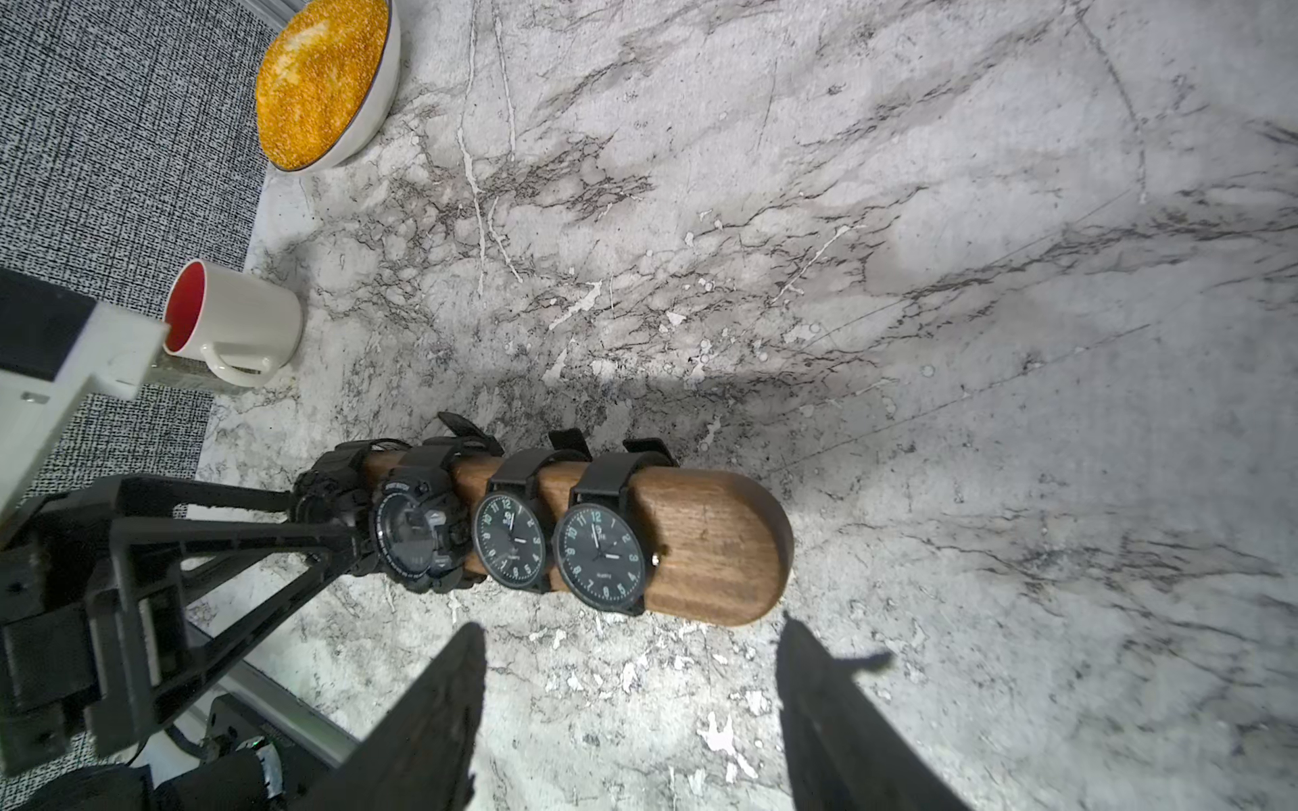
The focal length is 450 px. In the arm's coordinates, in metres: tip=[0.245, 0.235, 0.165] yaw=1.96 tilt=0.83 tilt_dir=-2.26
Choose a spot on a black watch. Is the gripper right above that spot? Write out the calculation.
Black watch: pixel (511, 516)
Going straight down, the gripper lands at: (730, 598)
Error right in the picture: about -0.089 m
Error up in the picture: about 0.025 m
Picture right, in the arm's axes = (cos(yaw), sin(yaw)) = (cos(1.96), sin(1.96)) = (-0.379, 0.925)
Picture up, in the arm's axes = (-sin(yaw), cos(yaw)) = (-0.925, -0.379)
Move = error right * picture right + error up * picture up = -0.089 * (-0.379, 0.925) + 0.025 * (-0.925, -0.379) = (0.011, -0.092) m
Goal = tip + move = (0.245, 0.235) + (0.011, -0.092) = (0.256, 0.143) m
Distance to move = sqrt(0.011^2 + (-0.092)^2) = 0.093 m
Lined up (within 0.02 m)? 0.093 >= 0.02, so no
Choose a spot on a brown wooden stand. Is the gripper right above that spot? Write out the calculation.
Brown wooden stand: pixel (718, 530)
Going straight down, the gripper lands at: (730, 598)
Error right in the picture: about -0.002 m
Error up in the picture: about 0.021 m
Picture right, in the arm's axes = (cos(yaw), sin(yaw)) = (cos(1.96), sin(1.96)) = (-0.379, 0.925)
Picture up, in the arm's axes = (-sin(yaw), cos(yaw)) = (-0.925, -0.379)
Move = error right * picture right + error up * picture up = -0.002 * (-0.379, 0.925) + 0.021 * (-0.925, -0.379) = (-0.019, -0.010) m
Goal = tip + move = (0.245, 0.235) + (-0.019, -0.010) = (0.226, 0.225) m
Distance to move = sqrt((-0.019)^2 + (-0.010)^2) = 0.021 m
Lined up (within 0.02 m)? 0.021 >= 0.02, so no
